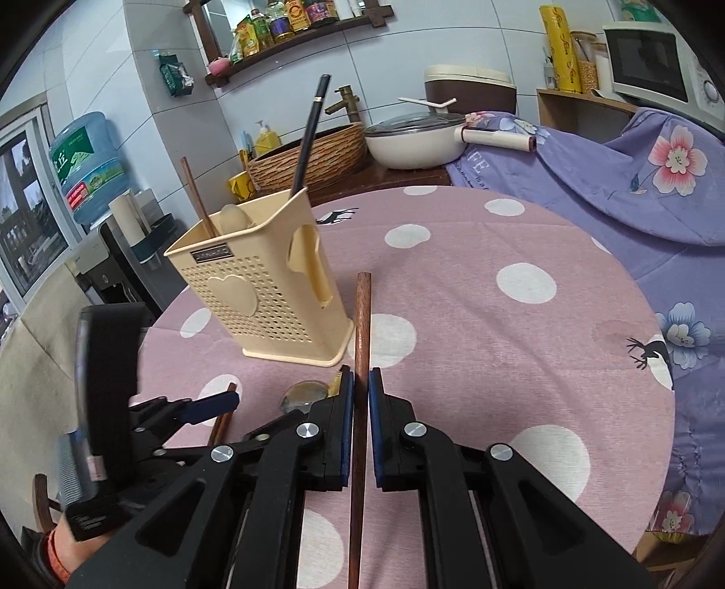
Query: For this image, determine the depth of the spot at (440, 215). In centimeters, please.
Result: About 43.0 cm
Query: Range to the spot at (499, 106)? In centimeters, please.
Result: About 60.8 cm
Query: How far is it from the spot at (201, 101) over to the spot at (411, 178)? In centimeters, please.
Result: About 92.2 cm
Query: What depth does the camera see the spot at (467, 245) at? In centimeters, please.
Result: About 35.0 cm
